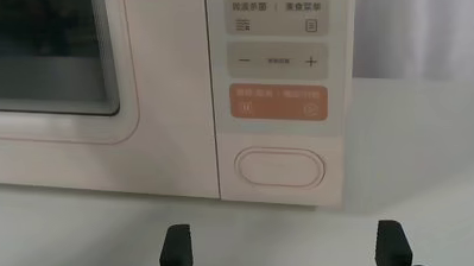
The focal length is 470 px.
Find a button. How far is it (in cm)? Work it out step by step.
Position in the image: (279, 168)
Endpoints: (234, 165), (324, 169)
Size in the image = sqrt((324 - 234)^2 + (169 - 165)^2) = 90 px
Real size ≈ 5.8 cm
Distance from the camera = focal length * real size / size in the image = 470 * 5.8 / 90 = 30.3 cm
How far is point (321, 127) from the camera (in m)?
0.28
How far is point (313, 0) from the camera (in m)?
0.26
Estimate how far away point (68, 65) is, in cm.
30.1
